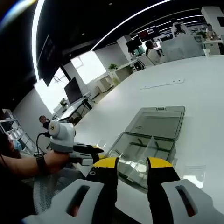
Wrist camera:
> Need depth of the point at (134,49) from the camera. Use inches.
Its depth is about 133.7 in.
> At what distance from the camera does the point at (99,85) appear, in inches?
The camera is 186.3 in from the point at (99,85).
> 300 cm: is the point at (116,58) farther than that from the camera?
Yes
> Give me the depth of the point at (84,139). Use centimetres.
50.9 cm or so.
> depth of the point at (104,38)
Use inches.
Looks like 164.9 in.
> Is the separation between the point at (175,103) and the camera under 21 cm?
No
